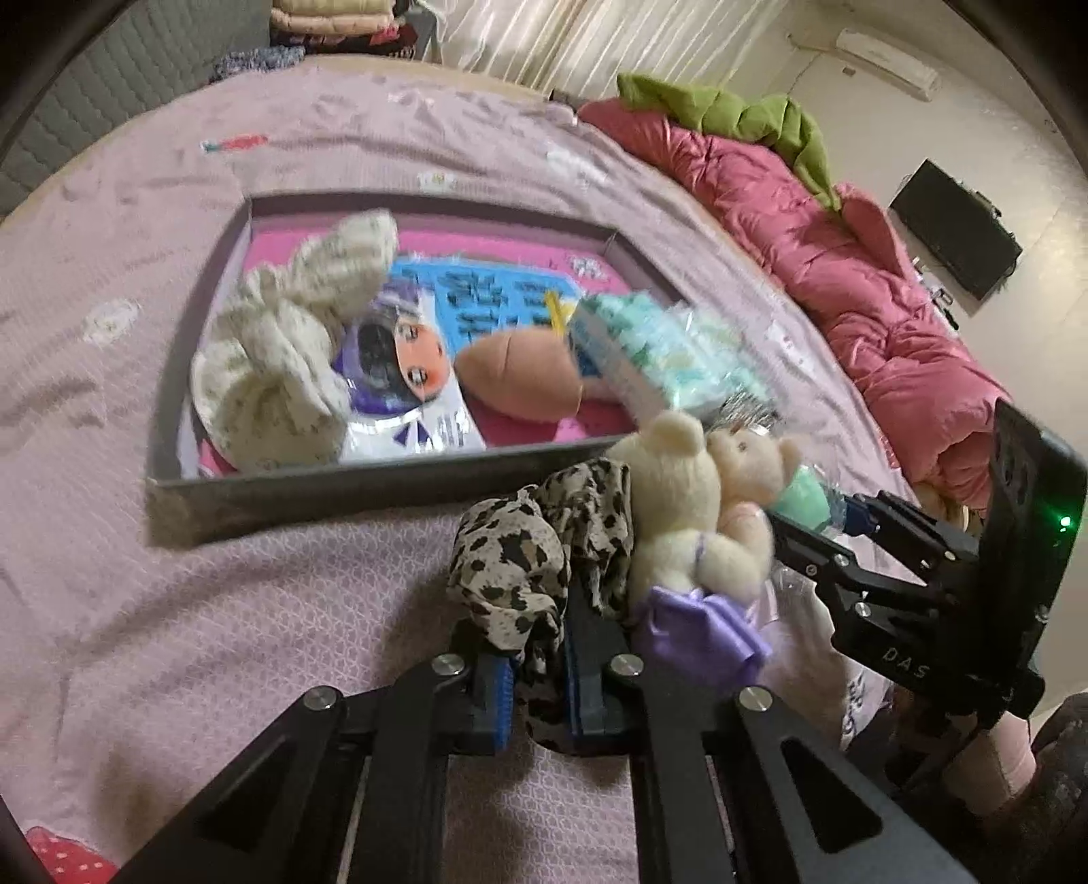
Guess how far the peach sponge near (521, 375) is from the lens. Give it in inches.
6.2
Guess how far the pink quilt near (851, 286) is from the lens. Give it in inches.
21.9
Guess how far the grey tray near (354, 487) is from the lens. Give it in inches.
4.6
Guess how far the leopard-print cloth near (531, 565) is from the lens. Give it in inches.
3.6
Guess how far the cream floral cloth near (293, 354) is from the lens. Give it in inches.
3.6
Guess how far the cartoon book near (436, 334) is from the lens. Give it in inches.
6.7
